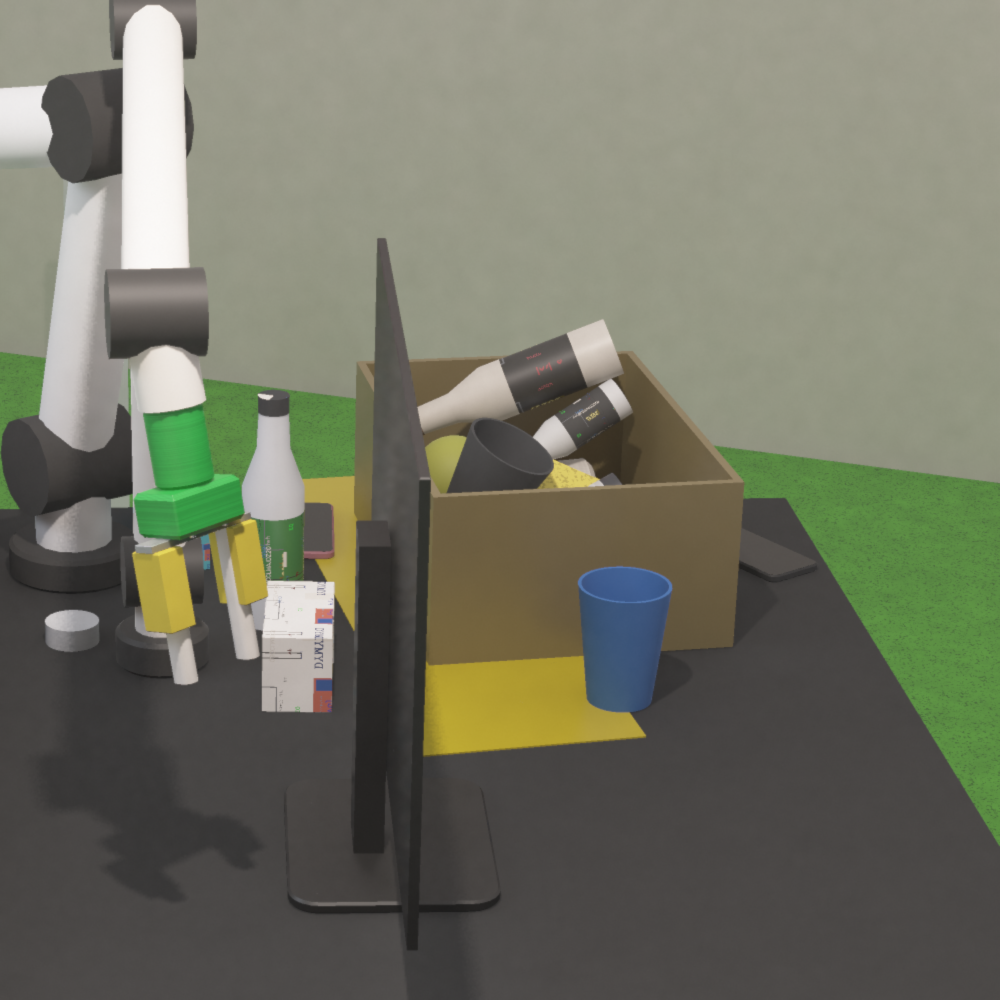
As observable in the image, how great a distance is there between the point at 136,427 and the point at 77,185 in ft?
0.781

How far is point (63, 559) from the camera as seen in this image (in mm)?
2852

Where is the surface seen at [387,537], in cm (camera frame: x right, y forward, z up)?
(-8.9, 227.8, -3.0)

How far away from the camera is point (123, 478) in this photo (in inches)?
112.69

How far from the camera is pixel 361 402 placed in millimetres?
3011

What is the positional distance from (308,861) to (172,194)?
54.7cm

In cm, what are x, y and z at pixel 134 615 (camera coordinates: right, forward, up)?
(-34.5, 272.9, -10.9)

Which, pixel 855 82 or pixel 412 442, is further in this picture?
pixel 855 82

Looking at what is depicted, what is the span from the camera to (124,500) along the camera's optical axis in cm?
531.0

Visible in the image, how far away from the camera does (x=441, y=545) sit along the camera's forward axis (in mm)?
2685

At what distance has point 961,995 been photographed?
219.8cm

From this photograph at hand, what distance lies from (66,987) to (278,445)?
72.1cm

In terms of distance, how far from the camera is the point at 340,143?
602.5 cm

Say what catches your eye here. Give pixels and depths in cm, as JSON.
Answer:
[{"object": "cap", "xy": [72, 630], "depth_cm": 272.5}, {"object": "bottle", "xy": [275, 496], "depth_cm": 274.4}]

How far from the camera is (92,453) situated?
2.832m

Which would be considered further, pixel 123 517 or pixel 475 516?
pixel 123 517

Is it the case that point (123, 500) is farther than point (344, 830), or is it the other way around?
point (123, 500)

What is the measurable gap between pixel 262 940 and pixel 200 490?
1.186 feet
